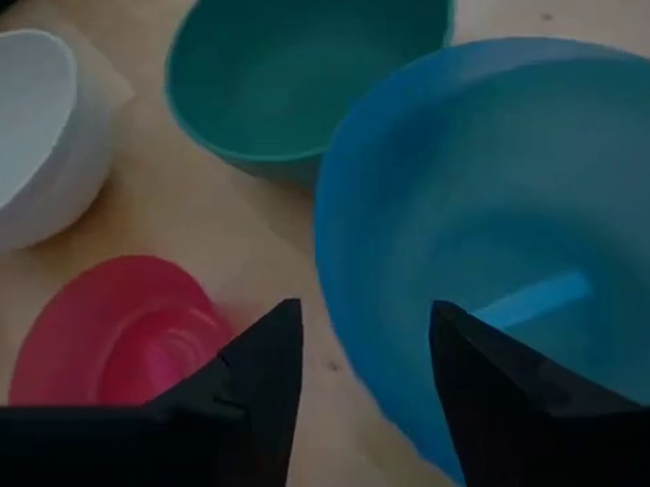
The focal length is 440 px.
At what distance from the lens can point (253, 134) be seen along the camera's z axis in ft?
0.891

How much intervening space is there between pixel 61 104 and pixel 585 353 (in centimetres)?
35.0

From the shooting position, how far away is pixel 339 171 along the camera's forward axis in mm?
154

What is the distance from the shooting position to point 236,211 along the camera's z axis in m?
0.278

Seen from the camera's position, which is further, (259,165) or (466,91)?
(259,165)

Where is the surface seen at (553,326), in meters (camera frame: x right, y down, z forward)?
(0.089, 0.033, 0.173)

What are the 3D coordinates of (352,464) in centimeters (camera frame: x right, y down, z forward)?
(1.3, 10.4, 20.7)

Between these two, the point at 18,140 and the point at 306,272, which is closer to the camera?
the point at 306,272

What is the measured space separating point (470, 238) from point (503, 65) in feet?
0.212

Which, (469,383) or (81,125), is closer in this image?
(469,383)

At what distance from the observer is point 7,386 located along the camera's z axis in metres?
0.276

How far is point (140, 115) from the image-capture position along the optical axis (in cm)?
33.4

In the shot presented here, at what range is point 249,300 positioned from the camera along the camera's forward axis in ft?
0.828

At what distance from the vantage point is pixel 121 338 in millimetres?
261

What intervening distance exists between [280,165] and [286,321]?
0.122 metres

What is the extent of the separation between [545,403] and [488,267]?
0.124 metres

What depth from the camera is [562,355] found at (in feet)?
0.558

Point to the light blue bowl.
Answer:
(532,244)
